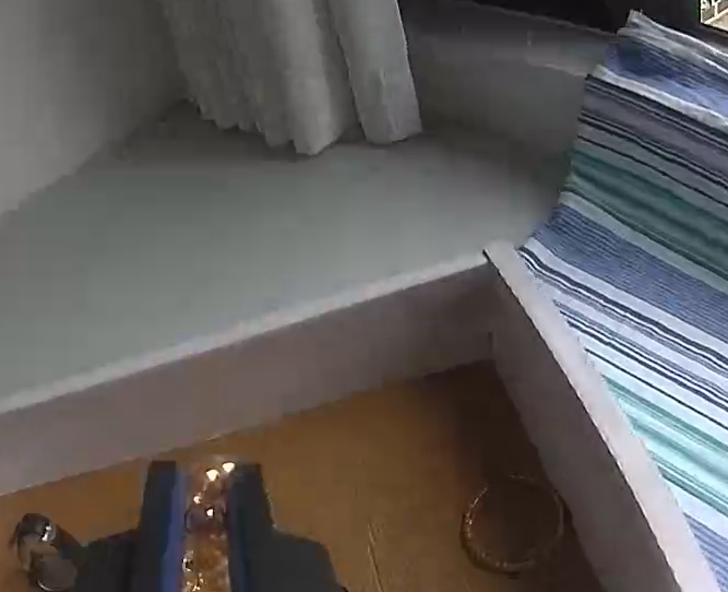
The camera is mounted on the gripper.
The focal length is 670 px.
<question>How far off is point (557, 287) from whoever took this picture?
Options: 31.4cm | 100.3cm | 56.1cm</question>
<answer>56.1cm</answer>
<question>Based on this photo, what's the distance between point (422, 32) and point (460, 19)?
Options: 3.0cm | 1.7cm | 5.1cm | 1.0cm</question>
<answer>5.1cm</answer>
<question>What's the camera depth reading for point (546, 358)?
Options: 39.9cm | 19.2cm</question>
<answer>39.9cm</answer>
<question>From this vantage point, how far off is point (422, 32)?
Options: 72.3cm | 148.9cm</question>
<answer>72.3cm</answer>
<question>camera to point (539, 91) longer than camera to point (299, 439)?
Options: Yes | No</question>
<answer>Yes</answer>
<question>Report the depth value at point (48, 149).
Options: 85.2cm | 138.2cm | 224.3cm | 364.0cm</question>
<answer>85.2cm</answer>
<question>Please report the distance between the lens and point (460, 19).
Options: 73.1cm | 35.4cm</question>
<answer>73.1cm</answer>
